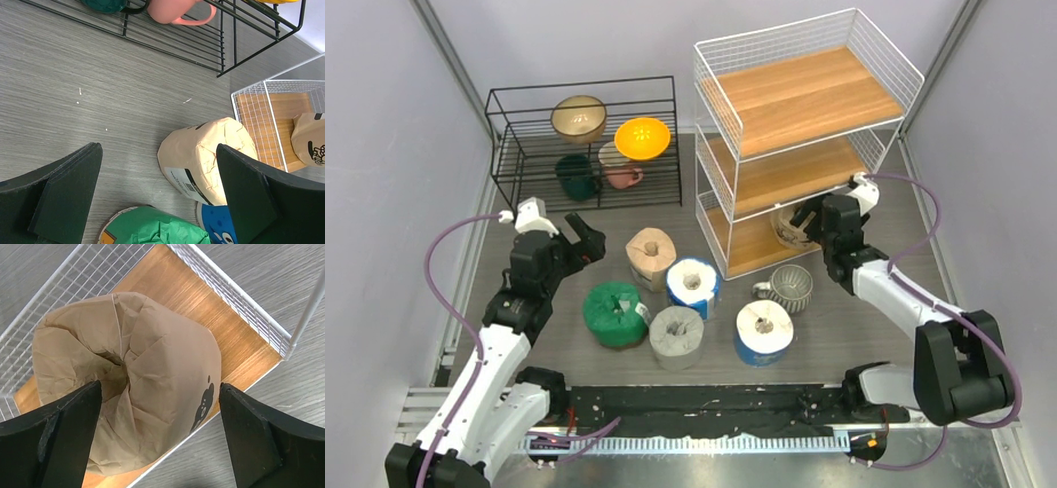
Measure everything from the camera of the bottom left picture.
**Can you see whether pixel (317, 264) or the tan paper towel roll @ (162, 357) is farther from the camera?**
pixel (317, 264)

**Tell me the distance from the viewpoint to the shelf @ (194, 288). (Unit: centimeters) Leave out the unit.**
25.0

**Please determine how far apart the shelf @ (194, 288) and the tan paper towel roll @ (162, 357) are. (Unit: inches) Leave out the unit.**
5.8

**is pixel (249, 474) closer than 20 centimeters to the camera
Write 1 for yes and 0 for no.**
1

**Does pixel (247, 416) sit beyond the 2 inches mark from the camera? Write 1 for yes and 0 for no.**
1

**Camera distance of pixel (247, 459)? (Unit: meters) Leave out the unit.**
0.100

